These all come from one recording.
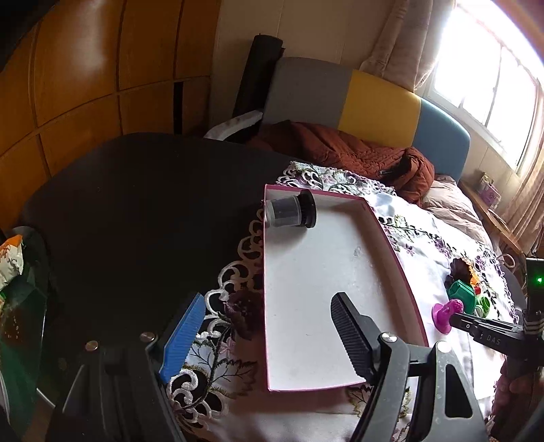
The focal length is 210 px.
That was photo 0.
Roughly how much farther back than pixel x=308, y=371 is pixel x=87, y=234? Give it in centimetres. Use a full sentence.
From the viewpoint, pixel x=87, y=234 is farther than pixel x=308, y=371 by approximately 7.9 centimetres.
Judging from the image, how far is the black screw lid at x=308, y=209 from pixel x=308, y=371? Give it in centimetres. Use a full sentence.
The direct distance between the black screw lid at x=308, y=209 and pixel x=308, y=371 works out to 20.2 centimetres.
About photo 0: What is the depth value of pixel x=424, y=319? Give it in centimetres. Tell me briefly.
Measured from the camera, pixel x=424, y=319 is 22.3 centimetres away.
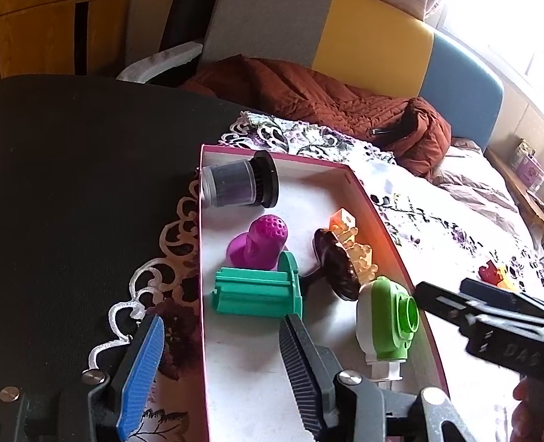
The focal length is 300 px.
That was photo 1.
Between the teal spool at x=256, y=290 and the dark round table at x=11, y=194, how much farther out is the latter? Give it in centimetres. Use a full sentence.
Compared with the teal spool at x=256, y=290, the dark round table at x=11, y=194 is farther from the lens by 3.3 centimetres.
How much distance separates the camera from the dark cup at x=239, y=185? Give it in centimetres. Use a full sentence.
Relative to the camera, the dark cup at x=239, y=185 sits at a depth of 26.4 centimetres.
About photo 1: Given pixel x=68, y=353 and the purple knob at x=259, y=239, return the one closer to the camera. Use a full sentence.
Of the purple knob at x=259, y=239 and pixel x=68, y=353, the one nearer the lens is pixel x=68, y=353.
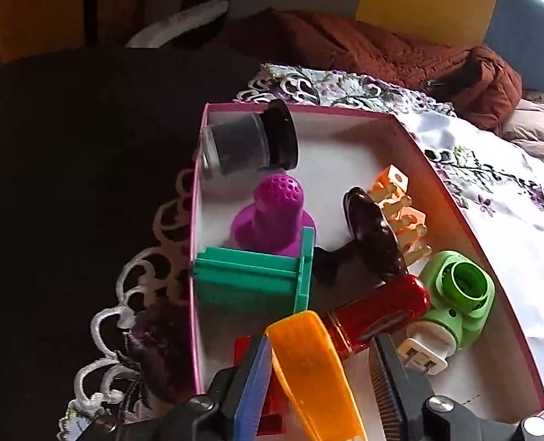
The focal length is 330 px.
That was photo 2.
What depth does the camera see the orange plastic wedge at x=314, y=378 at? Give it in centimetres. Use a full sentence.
The range from the camera to the orange plastic wedge at x=314, y=378 is 12.3 centimetres.
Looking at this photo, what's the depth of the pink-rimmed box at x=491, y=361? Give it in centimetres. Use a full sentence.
From where the picture was taken, the pink-rimmed box at x=491, y=361 is about 16.3 centimetres away.
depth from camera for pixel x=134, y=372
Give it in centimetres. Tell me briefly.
The range from the camera to pixel x=134, y=372 is 15.0 centimetres.
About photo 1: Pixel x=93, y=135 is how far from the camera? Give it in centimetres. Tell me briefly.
From the lens, pixel x=93, y=135 is about 33.2 centimetres away.
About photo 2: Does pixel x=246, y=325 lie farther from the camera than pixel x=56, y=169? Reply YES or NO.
NO
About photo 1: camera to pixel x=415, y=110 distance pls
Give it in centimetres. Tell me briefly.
In camera coordinates, pixel x=415, y=110 has a depth of 73.1 centimetres.
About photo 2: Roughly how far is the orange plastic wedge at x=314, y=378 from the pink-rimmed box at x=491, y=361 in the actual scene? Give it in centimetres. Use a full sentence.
The pink-rimmed box at x=491, y=361 lies at a distance from the orange plastic wedge at x=314, y=378 of about 13.4 centimetres.
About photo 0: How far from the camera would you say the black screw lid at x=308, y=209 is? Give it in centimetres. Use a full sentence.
The black screw lid at x=308, y=209 appears at a camera distance of 28.0 centimetres.
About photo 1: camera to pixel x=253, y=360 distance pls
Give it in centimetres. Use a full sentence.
The distance from the camera to pixel x=253, y=360 comes out to 18.9 centimetres.
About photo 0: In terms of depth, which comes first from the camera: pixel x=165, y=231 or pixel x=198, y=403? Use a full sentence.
In the comparison between pixel x=165, y=231 and pixel x=198, y=403, the closer to the camera is pixel x=198, y=403.
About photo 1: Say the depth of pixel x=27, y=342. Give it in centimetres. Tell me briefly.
Pixel x=27, y=342 sits 14.1 centimetres from the camera.
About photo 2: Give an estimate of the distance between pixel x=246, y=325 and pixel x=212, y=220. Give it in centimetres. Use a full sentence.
In the real scene, pixel x=246, y=325 and pixel x=212, y=220 are separated by 8.1 centimetres, point to point.
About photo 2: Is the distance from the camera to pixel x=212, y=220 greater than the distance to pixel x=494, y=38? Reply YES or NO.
NO
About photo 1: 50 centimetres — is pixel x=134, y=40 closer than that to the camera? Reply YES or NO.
NO
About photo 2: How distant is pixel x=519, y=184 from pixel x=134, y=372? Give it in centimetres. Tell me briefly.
Pixel x=134, y=372 and pixel x=519, y=184 sit about 45.2 centimetres from each other.
